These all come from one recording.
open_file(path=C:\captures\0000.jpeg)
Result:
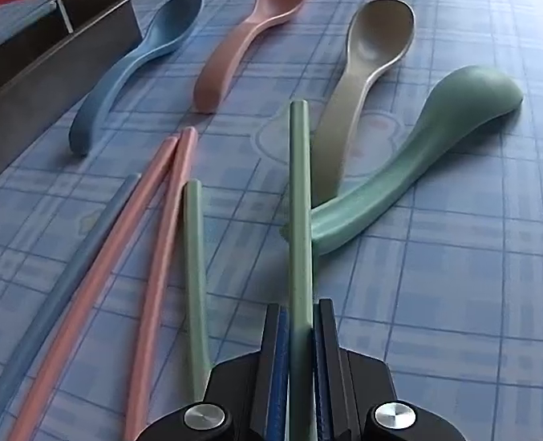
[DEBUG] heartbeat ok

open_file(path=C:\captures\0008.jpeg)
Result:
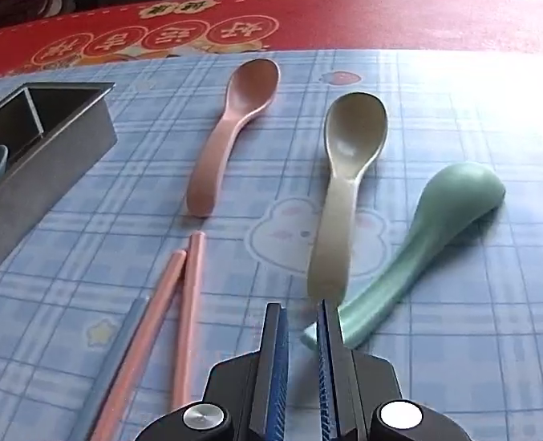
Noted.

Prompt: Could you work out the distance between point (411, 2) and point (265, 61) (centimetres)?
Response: 24.6 centimetres

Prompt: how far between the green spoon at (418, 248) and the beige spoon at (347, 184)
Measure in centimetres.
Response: 4.6 centimetres

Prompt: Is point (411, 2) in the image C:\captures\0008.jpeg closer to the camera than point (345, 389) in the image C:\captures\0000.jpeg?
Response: No

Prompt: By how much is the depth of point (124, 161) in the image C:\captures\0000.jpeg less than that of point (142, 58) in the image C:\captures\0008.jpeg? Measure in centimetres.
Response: 21.5 centimetres

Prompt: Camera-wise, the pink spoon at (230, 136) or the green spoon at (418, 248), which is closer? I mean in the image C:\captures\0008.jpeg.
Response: The green spoon

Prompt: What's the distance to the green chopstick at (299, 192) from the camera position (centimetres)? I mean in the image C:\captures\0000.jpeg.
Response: 15.3 centimetres

